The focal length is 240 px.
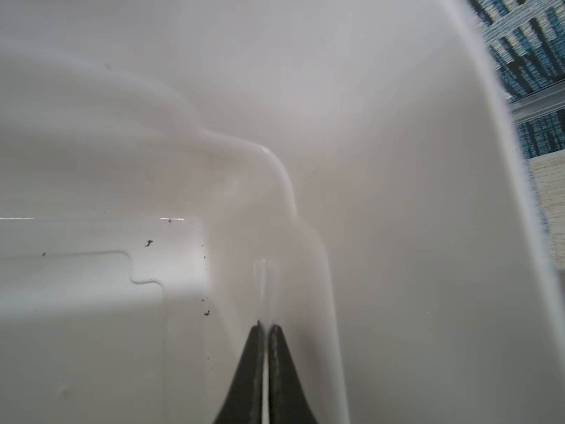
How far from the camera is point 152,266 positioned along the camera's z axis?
0.16 metres

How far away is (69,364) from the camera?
0.12m

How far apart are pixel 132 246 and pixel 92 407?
0.275ft

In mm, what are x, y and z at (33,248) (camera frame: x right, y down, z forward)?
(-138, 19, 122)

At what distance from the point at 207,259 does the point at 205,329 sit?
0.05 meters

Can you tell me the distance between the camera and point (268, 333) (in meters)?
0.09

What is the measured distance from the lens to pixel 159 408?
0.479 ft

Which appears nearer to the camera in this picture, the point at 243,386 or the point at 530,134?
the point at 243,386

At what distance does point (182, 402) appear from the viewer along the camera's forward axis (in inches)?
6.07

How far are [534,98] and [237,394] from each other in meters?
0.64

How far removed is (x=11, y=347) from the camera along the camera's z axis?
0.11 m

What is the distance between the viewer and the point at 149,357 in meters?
0.15

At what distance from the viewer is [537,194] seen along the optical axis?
0.46 meters

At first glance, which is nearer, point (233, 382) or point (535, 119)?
point (233, 382)

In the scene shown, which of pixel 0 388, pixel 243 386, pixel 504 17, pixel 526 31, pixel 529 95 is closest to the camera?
pixel 243 386

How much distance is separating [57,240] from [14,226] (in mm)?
20

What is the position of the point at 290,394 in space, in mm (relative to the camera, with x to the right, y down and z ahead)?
(2, 44, 63)
